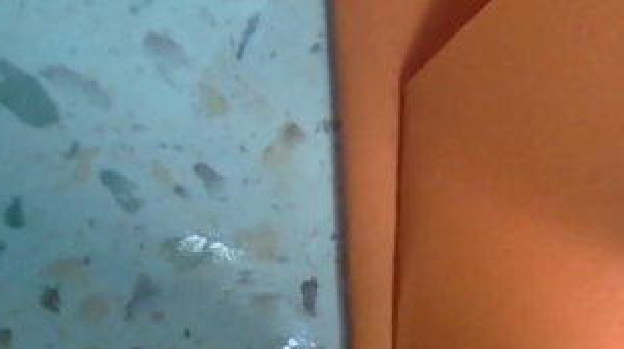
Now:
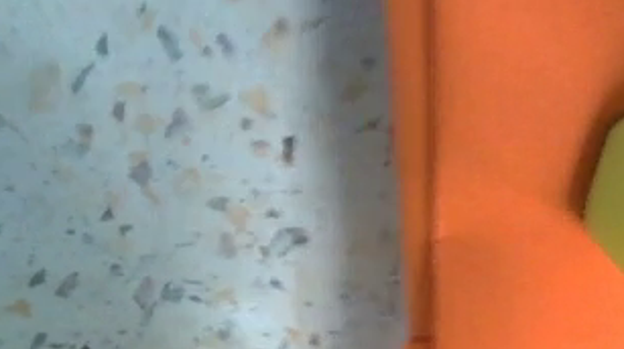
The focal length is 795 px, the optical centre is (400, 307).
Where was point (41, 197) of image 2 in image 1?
out of view
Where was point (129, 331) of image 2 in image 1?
out of view
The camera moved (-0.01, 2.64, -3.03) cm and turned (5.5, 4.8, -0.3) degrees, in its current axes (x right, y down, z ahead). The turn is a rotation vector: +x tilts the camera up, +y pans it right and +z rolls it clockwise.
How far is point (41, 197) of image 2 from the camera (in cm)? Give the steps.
Match in image 1: out of view, so can't triangulate
Depth ≈ 8.4 cm
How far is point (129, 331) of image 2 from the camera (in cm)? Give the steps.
Match in image 1: out of view, so can't triangulate
Depth ≈ 9.4 cm
